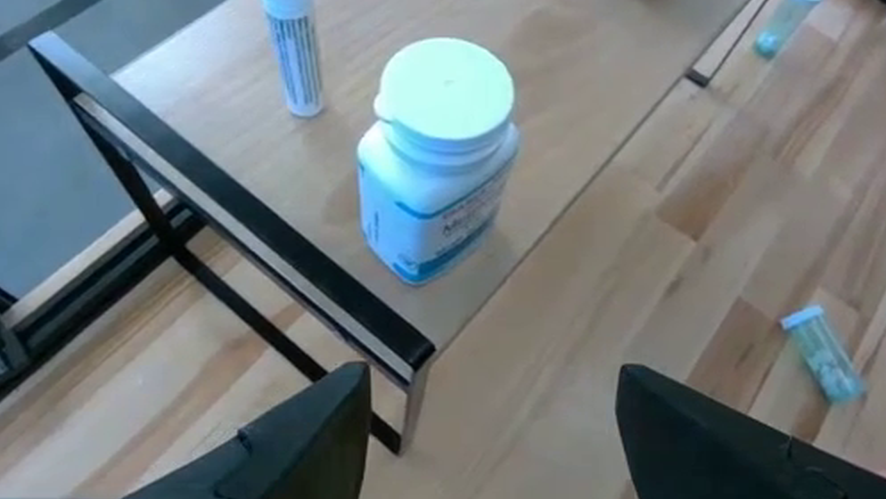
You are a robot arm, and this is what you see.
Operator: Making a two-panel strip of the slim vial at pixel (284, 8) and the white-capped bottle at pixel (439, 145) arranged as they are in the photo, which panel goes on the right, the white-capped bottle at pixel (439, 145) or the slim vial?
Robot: the white-capped bottle
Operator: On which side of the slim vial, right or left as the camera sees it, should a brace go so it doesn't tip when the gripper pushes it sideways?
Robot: left
